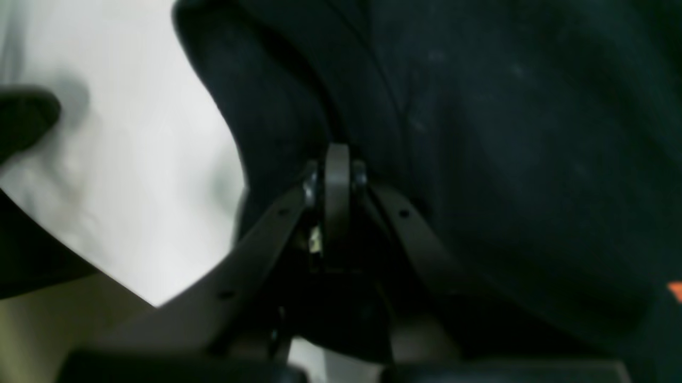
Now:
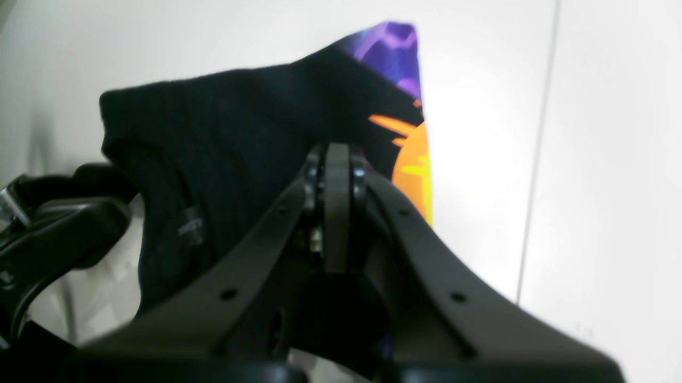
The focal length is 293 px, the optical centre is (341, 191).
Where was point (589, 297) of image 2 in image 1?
out of view
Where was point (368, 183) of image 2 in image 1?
on the gripper
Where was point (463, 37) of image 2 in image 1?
out of view
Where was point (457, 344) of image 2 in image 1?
on the gripper
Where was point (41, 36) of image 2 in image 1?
out of view
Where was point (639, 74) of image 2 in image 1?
out of view
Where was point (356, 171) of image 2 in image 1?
on the gripper
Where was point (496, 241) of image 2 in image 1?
out of view
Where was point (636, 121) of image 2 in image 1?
out of view
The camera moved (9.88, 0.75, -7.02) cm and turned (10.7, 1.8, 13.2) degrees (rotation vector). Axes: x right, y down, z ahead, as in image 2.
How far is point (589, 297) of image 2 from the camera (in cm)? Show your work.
In image 1: out of view, so can't triangulate
Depth ≈ 16.2 cm
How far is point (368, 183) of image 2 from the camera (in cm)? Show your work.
In image 1: it moves with the camera, so can't triangulate
Depth ≈ 9.7 cm
